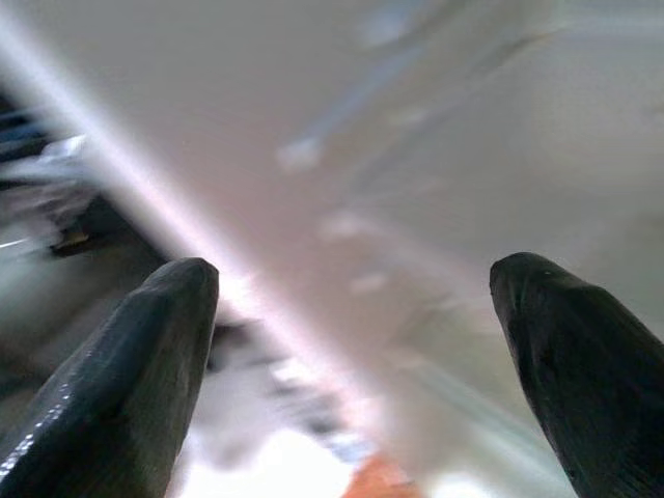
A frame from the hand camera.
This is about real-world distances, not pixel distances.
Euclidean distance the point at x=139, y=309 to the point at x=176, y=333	7 mm
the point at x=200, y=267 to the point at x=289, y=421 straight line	877 mm
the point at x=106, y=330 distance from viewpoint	65 mm
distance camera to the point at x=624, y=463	61 mm
